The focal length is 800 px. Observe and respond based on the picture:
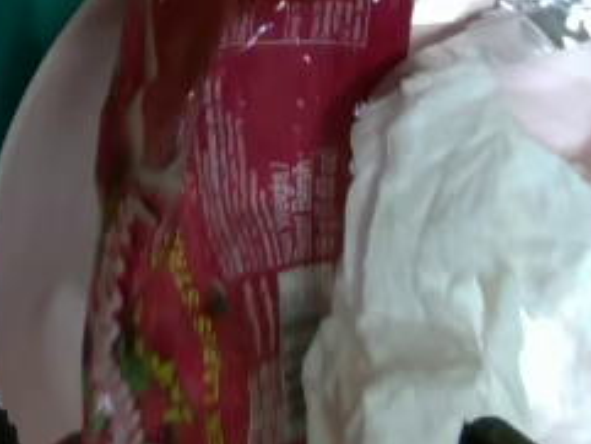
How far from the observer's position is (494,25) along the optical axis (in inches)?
5.93

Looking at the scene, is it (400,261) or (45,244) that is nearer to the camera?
(400,261)

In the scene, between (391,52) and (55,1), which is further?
(55,1)

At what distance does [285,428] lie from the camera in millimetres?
148

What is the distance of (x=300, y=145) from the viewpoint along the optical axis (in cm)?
13.5

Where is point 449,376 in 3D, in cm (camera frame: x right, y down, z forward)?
(2.6, 2.6, 14.0)

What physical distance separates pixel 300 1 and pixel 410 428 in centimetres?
7.4

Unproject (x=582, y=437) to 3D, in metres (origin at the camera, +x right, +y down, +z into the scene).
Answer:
(0.059, 0.045, 0.173)

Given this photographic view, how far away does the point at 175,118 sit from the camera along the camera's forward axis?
0.120m

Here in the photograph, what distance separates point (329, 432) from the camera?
0.146m

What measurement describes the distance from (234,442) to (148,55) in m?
0.067

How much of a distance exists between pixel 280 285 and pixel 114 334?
3.3 cm

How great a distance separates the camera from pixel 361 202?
0.133 m

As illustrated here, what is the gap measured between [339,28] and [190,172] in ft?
0.110

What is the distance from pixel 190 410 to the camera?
132 millimetres

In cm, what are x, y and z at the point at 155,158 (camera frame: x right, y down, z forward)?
(-2.2, -1.0, 12.1)

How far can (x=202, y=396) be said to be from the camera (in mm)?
134

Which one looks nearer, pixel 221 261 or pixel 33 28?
pixel 221 261

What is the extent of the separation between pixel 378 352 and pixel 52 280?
0.229 ft

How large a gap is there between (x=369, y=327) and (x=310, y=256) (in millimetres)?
16

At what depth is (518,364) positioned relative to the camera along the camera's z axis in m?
0.147
